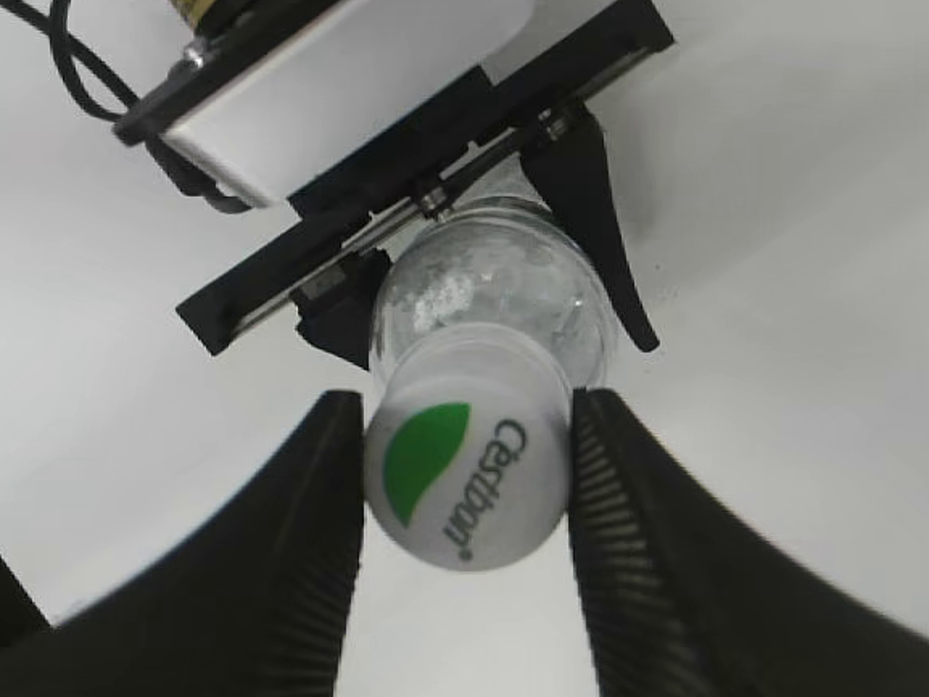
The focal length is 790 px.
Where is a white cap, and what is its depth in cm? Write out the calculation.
Pixel: (467, 440)
Opposite edges: (465, 570), (470, 324)
Apparent size = √((470 - 465)² + (570 - 324)²) = 246 px
Actual size ≈ 3.4 cm
Distance from the camera = focal length × actual size / apparent size = 790 × 3.4 / 246 = 10.9 cm
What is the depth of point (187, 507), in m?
0.315
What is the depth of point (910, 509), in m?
0.271
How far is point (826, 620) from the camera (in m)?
0.065
